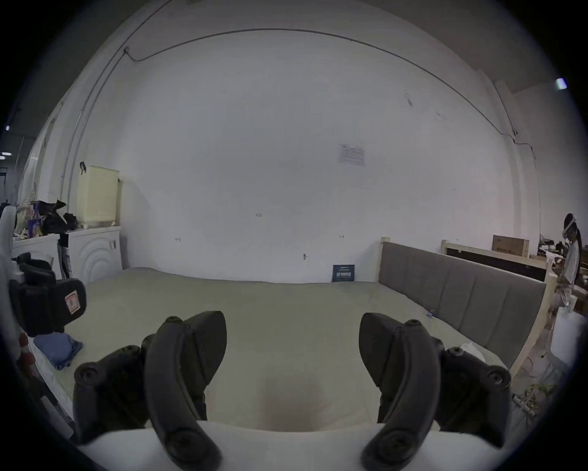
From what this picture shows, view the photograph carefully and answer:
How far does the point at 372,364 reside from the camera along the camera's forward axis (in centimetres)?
7.5

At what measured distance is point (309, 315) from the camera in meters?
0.747

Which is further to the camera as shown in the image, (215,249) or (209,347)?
(215,249)

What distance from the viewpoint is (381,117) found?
3.880 feet

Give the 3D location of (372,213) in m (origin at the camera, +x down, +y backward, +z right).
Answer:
(-0.174, -1.245, 0.600)

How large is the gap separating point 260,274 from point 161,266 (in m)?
0.854

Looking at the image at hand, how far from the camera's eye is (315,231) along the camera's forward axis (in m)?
1.228

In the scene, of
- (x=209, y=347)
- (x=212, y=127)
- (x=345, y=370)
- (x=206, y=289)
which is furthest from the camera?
(x=212, y=127)

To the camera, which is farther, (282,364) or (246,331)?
(246,331)

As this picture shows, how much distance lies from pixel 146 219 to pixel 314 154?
1.463m

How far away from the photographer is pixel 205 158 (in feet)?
3.678

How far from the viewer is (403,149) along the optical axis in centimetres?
121.6

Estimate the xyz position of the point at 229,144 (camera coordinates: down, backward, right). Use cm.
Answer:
(-68.3, -112.8, -48.0)

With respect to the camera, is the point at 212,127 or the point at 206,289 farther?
the point at 212,127

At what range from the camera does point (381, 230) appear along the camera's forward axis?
125.7 centimetres

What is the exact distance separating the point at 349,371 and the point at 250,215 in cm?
106.4

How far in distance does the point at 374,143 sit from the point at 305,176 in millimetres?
669

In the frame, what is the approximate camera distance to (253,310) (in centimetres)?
77.1

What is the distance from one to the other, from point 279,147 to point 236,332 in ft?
3.844

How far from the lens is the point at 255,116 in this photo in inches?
44.24

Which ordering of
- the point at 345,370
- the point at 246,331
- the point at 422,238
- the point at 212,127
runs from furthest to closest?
the point at 422,238, the point at 212,127, the point at 246,331, the point at 345,370

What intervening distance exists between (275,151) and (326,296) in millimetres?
1039

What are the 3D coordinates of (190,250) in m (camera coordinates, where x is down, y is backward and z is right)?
(0.109, -1.161, -0.780)
